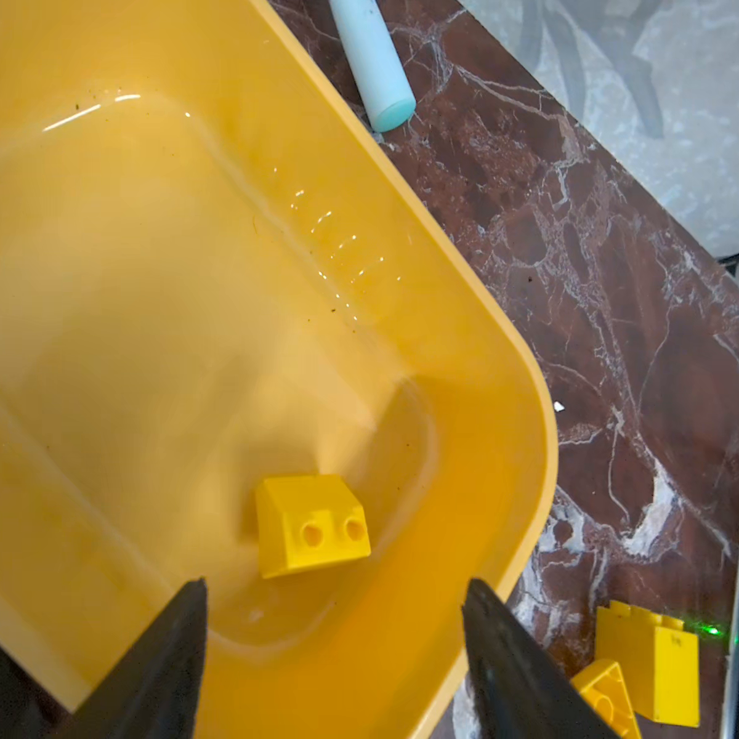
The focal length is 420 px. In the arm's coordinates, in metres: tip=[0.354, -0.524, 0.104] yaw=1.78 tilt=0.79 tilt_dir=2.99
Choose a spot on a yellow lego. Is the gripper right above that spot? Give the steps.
Yellow lego: at (310, 514)
Where the gripper would land: (273, 562)
Error right in the picture ~ 0.013 m
Error up in the picture ~ 0.015 m
Picture right, in the arm's axes = (cos(yaw), sin(yaw)) = (cos(1.78), sin(1.78)) = (-0.208, 0.978)
Picture up, in the arm's axes = (-sin(yaw), cos(yaw)) = (-0.978, -0.208)
Move = error right * picture right + error up * picture up = 0.013 * (-0.208, 0.978) + 0.015 * (-0.978, -0.208) = (-0.017, 0.010) m
New position = tip + move = (0.354, -0.524) + (-0.017, 0.010) = (0.337, -0.514) m
Distance to move = sqrt((-0.017)**2 + 0.010**2) = 0.01972 m
Lined up (within 0.02 m)? 0.01972 < 0.02, so yes
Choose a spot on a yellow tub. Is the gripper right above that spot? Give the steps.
Yellow tub: at (109, 288)
Where the gripper would land: (273, 562)
Error right in the picture ~ -0.066 m
Error up in the picture ~ 0.097 m
Picture right, in the arm's axes = (cos(yaw), sin(yaw)) = (cos(1.78), sin(1.78)) = (-0.208, 0.978)
Picture up, in the arm's axes = (-sin(yaw), cos(yaw)) = (-0.978, -0.208)
Move = error right * picture right + error up * picture up = -0.066 * (-0.208, 0.978) + 0.097 * (-0.978, -0.208) = (-0.081, -0.085) m
New position = tip + move = (0.354, -0.524) + (-0.081, -0.085) = (0.273, -0.609) m
Distance to move = sqrt((-0.081)**2 + (-0.085)**2) = 0.117 m
Lined up (within 0.02 m)? 0.117 >= 0.02, so no
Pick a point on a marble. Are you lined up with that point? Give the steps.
Marble: at (639, 324)
Where the gripper would land: (273, 562)
Error right in the picture ~ 0.258 m
Error up in the picture ~ 0.124 m
Picture right, in the arm's axes = (cos(yaw), sin(yaw)) = (cos(1.78), sin(1.78)) = (-0.208, 0.978)
Picture up, in the arm's axes = (-sin(yaw), cos(yaw)) = (-0.978, -0.208)
Move = error right * picture right + error up * picture up = 0.258 * (-0.208, 0.978) + 0.124 * (-0.978, -0.208) = (-0.175, 0.227) m
New position = tip + move = (0.354, -0.524) + (-0.175, 0.227) = (0.179, -0.297) m
Distance to move = sqrt((-0.175)**2 + 0.227**2) = 0.287 m
Lined up (within 0.02 m)? 0.287 >= 0.02, so no
